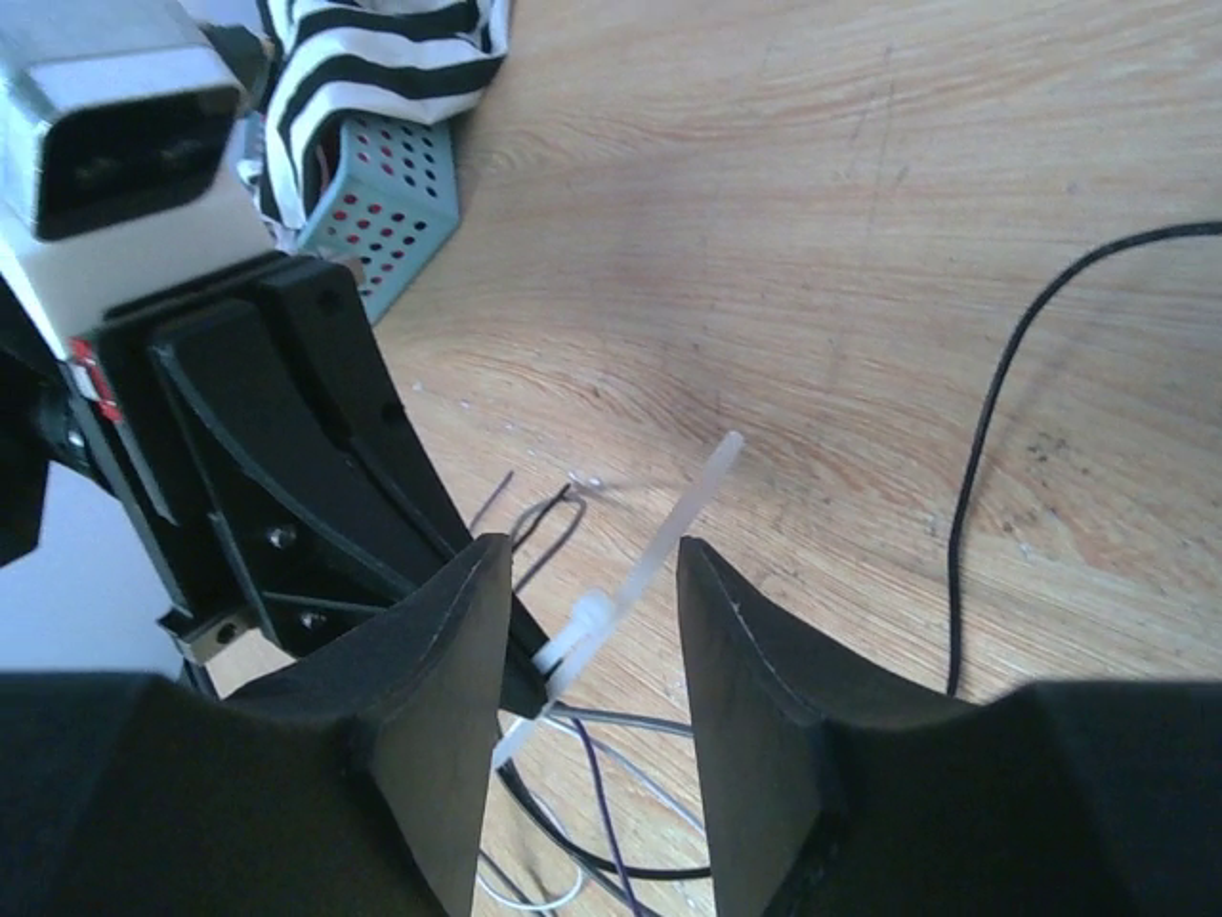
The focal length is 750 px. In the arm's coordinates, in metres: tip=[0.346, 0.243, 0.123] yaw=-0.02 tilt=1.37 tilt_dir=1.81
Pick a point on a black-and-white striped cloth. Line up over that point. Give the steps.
Black-and-white striped cloth: at (417, 62)
Where the gripper would land: (893, 614)
Offset right in the picture: about -0.227 m
Offset up in the picture: about 0.364 m
Picture right, in the arm's axes = (cos(yaw), sin(yaw)) = (cos(-0.02), sin(-0.02)) = (1.000, -0.020)
Picture up, in the arm's axes = (-sin(yaw), cos(yaw)) = (0.020, 1.000)
Move = offset right * picture right + offset up * picture up = -0.227 * (1.000, -0.020) + 0.364 * (0.020, 1.000) = (-0.220, 0.369) m
Target = tip + move = (0.346, 0.243) + (-0.220, 0.369) = (0.126, 0.612) m
Distance to move = sqrt((-0.220)^2 + 0.369^2) = 0.430 m
Lined up before the move (within 0.02 m)? 0.430 >= 0.02, so no
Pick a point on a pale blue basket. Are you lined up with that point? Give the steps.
Pale blue basket: at (388, 209)
Where the gripper would land: (893, 614)
Offset right in the picture: about -0.253 m
Offset up in the picture: about 0.269 m
Picture right, in the arm's axes = (cos(yaw), sin(yaw)) = (cos(-0.02), sin(-0.02)) = (1.000, -0.020)
Picture up, in the arm's axes = (-sin(yaw), cos(yaw)) = (0.020, 1.000)
Move = offset right * picture right + offset up * picture up = -0.253 * (1.000, -0.020) + 0.269 * (0.020, 1.000) = (-0.248, 0.274) m
Target = tip + move = (0.346, 0.243) + (-0.248, 0.274) = (0.098, 0.517) m
Distance to move = sqrt((-0.248)^2 + 0.274^2) = 0.370 m
Lined up (within 0.02 m)? 0.370 >= 0.02, so no
